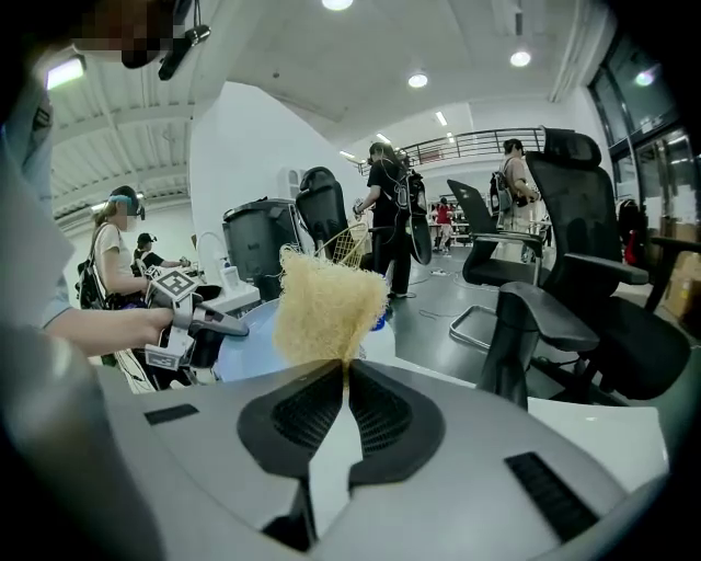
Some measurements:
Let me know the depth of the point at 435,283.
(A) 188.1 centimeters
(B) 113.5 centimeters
A

